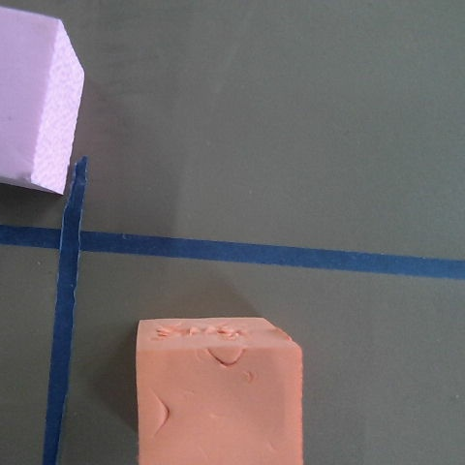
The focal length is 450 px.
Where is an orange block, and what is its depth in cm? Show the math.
Location: (219, 380)
Edges: (138, 391), (301, 391)
Size in the image = 301 - 138 = 163 px
True size ≈ 5.9 cm
Distance from the camera = focal length * true size / size in the image = 450 * 5.9 / 163 = 16.3 cm
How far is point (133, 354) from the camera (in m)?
0.226
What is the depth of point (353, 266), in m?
0.231
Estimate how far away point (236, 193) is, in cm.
22.8
